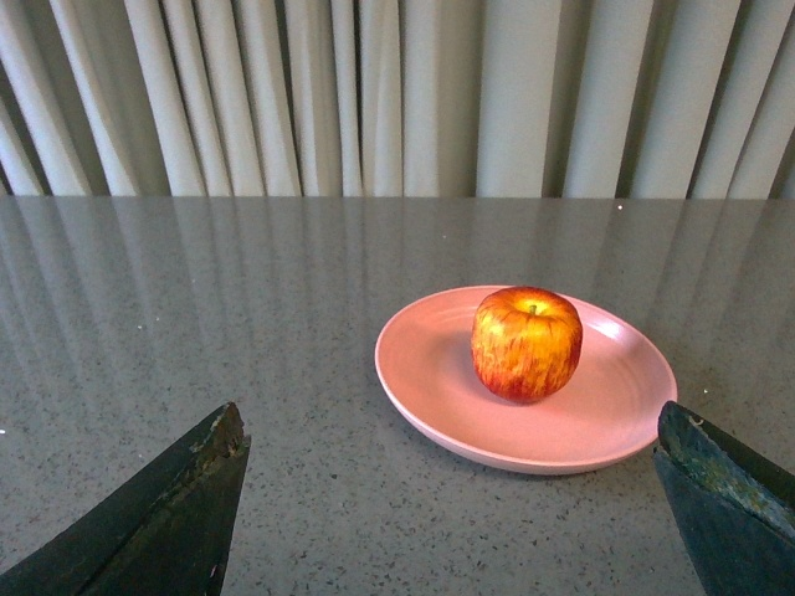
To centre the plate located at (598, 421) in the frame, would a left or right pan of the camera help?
right
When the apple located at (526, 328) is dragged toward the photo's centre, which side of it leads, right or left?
left
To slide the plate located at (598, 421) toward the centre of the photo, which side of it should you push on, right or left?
right
